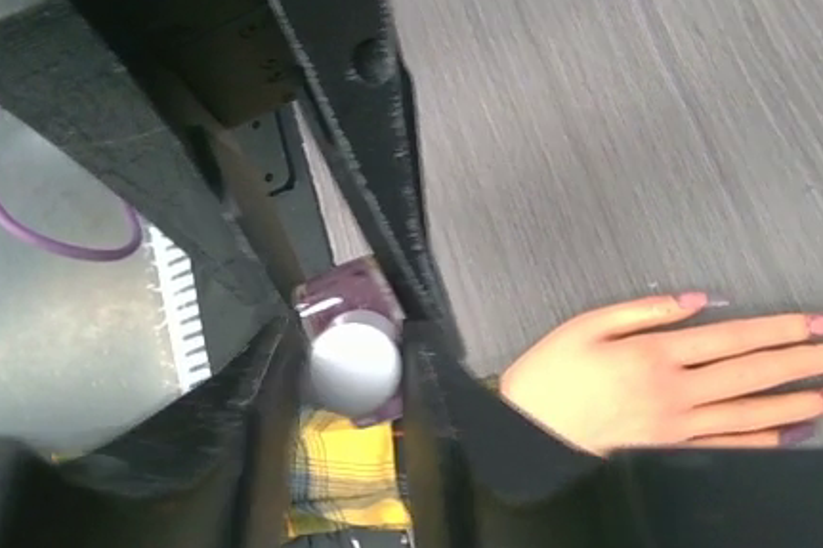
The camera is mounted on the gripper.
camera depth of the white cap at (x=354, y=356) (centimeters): 12.4
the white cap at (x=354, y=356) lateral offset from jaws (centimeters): right: 0.2
